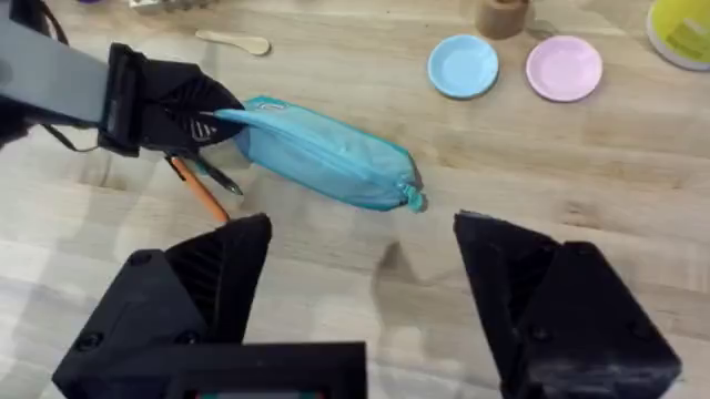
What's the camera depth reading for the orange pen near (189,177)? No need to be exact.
0.51 m

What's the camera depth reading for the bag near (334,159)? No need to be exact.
0.39 m

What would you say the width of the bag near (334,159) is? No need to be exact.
0.08 m

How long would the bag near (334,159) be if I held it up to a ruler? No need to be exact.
0.23 m

